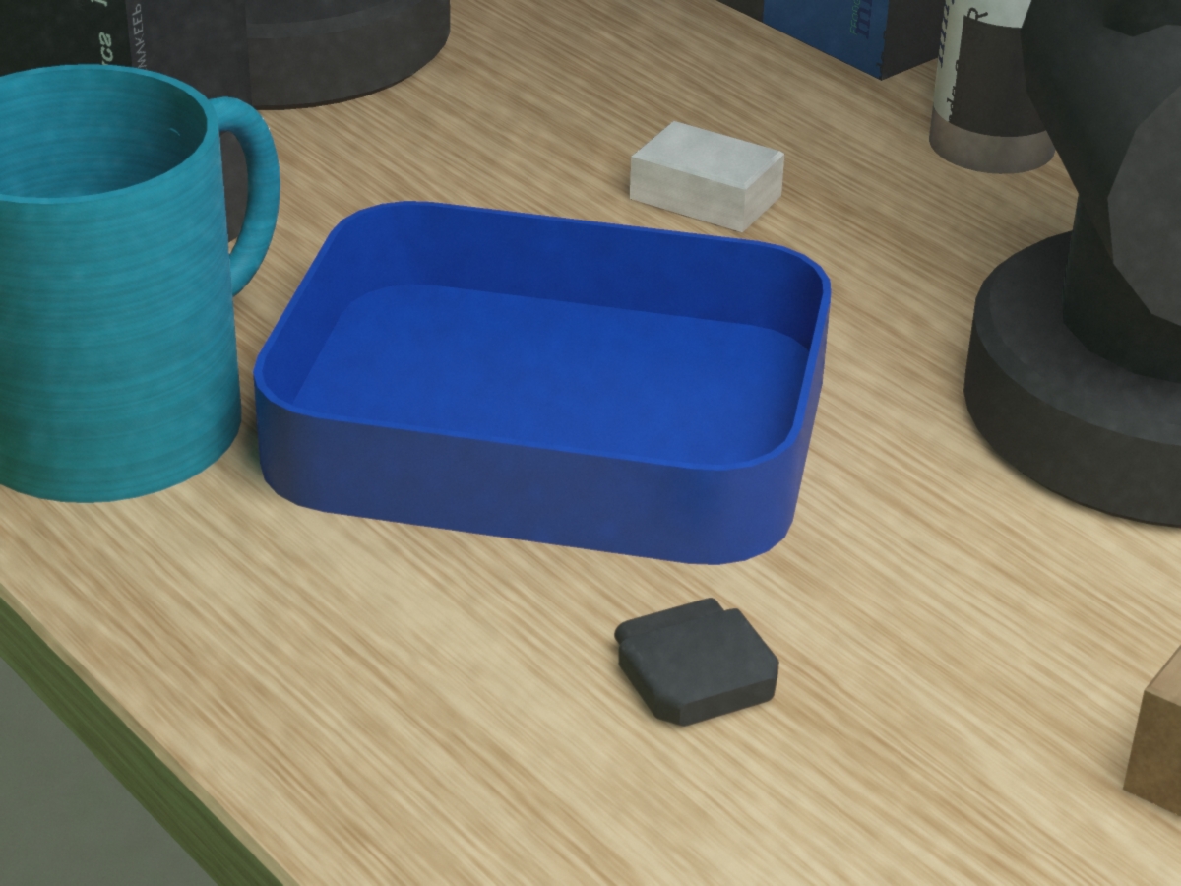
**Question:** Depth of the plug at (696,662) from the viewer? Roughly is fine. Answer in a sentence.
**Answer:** In this image, the depth of the plug at (696,662) is roughly 23 inches.

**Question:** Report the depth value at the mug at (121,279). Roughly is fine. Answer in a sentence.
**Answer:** Relative to the camera, the mug at (121,279) sits at a depth of 24 inches.

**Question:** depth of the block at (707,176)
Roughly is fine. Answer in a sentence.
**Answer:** The camera sees the block at (707,176) at a depth of 31 inches.

